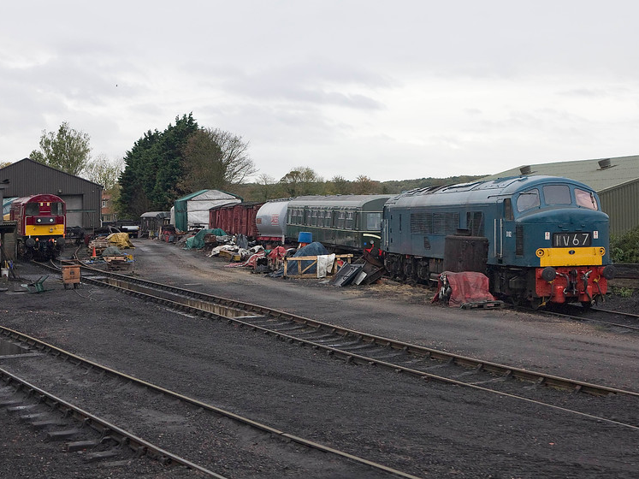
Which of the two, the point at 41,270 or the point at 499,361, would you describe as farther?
the point at 41,270

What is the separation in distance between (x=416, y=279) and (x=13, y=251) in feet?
74.0

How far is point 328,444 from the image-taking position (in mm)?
8261

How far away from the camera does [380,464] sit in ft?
24.7

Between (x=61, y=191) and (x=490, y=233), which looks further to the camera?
(x=61, y=191)

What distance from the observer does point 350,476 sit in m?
7.20

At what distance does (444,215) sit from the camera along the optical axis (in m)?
23.0

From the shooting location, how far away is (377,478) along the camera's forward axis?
7105 mm

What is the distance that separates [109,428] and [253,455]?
1.95m

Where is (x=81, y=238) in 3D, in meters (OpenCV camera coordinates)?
(-17.65, -0.09, 55.62)

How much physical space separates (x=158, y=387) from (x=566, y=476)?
6.19 m

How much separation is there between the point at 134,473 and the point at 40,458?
1.24 meters

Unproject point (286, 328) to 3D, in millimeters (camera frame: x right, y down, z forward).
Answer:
(-739, 2031, 17114)

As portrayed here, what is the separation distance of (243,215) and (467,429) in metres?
43.4

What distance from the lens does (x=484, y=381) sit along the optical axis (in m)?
11.4

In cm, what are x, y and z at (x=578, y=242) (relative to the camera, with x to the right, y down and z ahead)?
(637, 7, 1865)

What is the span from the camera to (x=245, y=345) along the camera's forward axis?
590 inches

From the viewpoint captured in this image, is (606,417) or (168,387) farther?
(168,387)

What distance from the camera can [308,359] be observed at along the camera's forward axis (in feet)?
44.3

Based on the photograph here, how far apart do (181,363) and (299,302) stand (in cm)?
936

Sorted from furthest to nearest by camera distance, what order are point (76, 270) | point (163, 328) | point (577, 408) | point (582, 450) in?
point (76, 270) > point (163, 328) > point (577, 408) > point (582, 450)

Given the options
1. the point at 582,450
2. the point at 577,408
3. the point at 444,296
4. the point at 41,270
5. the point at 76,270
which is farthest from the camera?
the point at 41,270

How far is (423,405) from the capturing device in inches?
394
